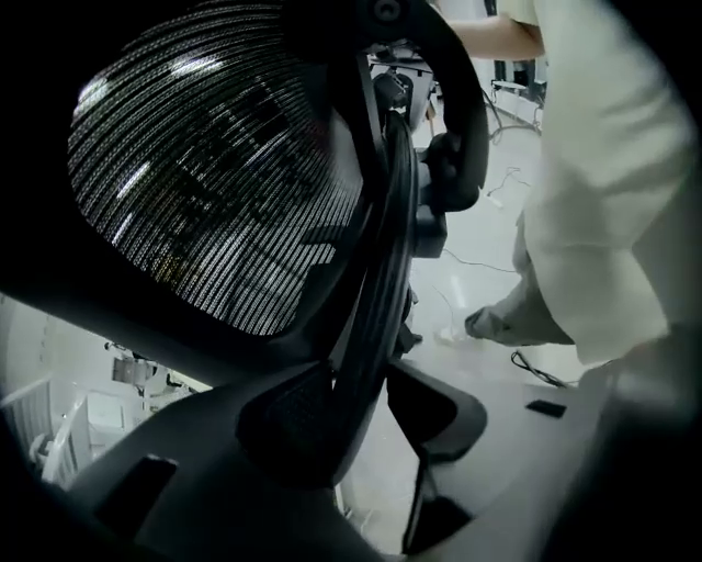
Depth estimate for the surface at 499,198, please.
It's roughly 114.6 centimeters from the lens.
Calculate the distance from the surface at 453,268 to the surface at 499,242.
Approximately 46.8 centimeters.
How far does the camera sit from the surface at 421,260?
Depth: 120.5 centimeters.
how far away is the surface at 499,242 from the camera in this shot
102.6 centimeters or so.
